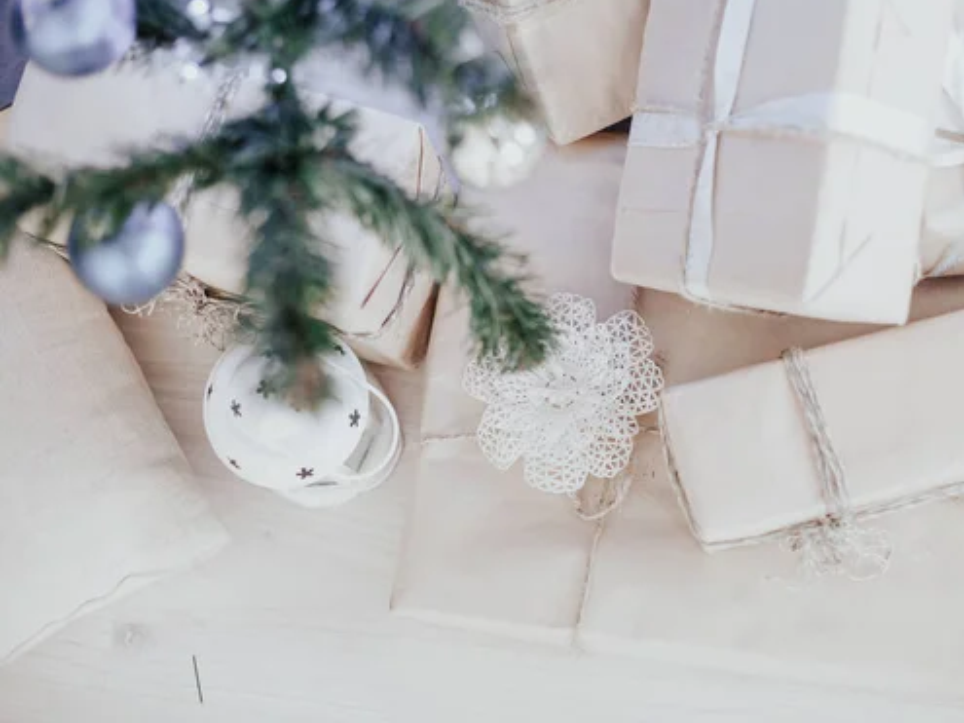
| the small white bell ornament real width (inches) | 4.4 |
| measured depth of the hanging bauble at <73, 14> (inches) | 26.1 |
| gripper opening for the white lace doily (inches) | 4.6 |
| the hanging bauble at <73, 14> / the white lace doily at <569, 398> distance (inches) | 14.6 |
